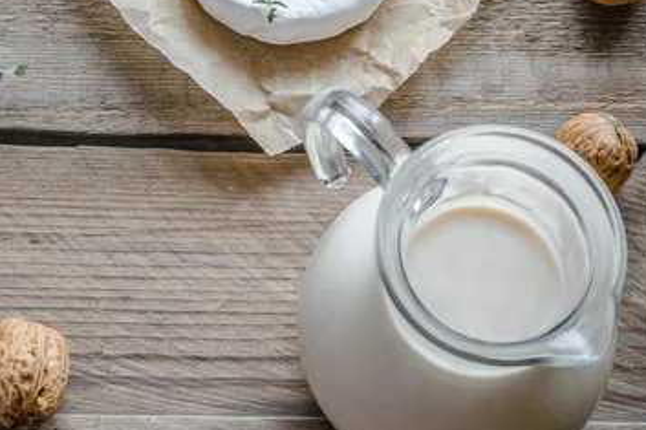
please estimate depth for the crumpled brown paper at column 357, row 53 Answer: approx. 71.4 cm
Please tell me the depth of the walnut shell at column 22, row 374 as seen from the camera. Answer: approx. 66.5 cm
